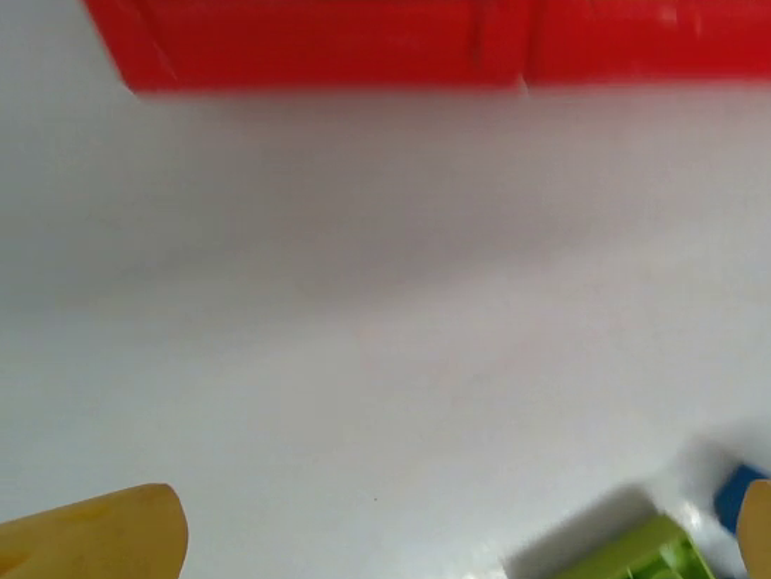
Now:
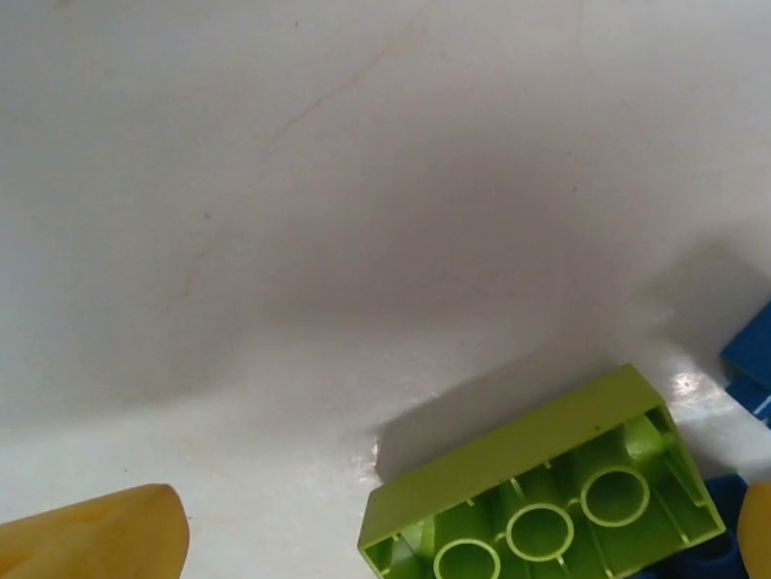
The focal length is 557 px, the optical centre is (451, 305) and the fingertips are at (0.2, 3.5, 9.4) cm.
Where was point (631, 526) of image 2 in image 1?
out of view
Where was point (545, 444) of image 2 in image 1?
[625, 560]
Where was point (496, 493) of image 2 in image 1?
out of view
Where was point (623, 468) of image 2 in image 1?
[672, 576]
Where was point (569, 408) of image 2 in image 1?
[634, 541]
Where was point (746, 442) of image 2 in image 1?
[736, 559]
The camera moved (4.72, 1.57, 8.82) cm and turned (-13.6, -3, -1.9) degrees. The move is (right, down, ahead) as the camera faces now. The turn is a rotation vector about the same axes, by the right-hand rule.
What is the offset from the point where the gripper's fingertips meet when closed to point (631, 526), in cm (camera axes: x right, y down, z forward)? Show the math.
In image 1: out of view, so can't triangulate
Estimated depth: about 10.8 cm
Right of the camera = (x - centre x) * depth / focal length = (631 - 451) * 10.8 / 557 = 3.5 cm
Down from the camera = (y - centre y) * depth / focal length = (526 - 305) * 10.8 / 557 = 4.3 cm
Offset = (right, down, depth) - fingertips = (3.5, 4.3, 10.8) - (0.2, 3.5, 9.4) = (3.3, 0.8, 1.4) cm
Between the fingers? maybe
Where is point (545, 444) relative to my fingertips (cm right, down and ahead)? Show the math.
In image 1: (625, 560)
Lens distortion: small
With the camera's turn undone = (625, 560) rotated by (13.6, 3, 1.9) degrees = (637, 422)
Disparity in x = 637 - 545 = 92 px
Pixels from centre = 637 - 451 = 186 px
Depth = (focal length * move right - pixels from centre * move ahead) / disparity = (557 * 4.72 - 186 * 8.82) / 92 = (2629.04 - 1640.52) / 92 = 988.52 / 92 = 10.7 cm
Right of the camera = (x - centre x) * depth / focal length = (545 - 451) * 10.7 / 557 = 1.8 cm
Down from the camera = (y - centre y) * depth / focal length = (444 - 305) * 10.7 / 557 = 2.7 cm
Offset = (right, down, depth) - fingertips = (1.8, 2.7, 10.7) - (0.2, 3.5, 9.4) = (1.6, -0.8, 1.3) cm
Between the fingers? no
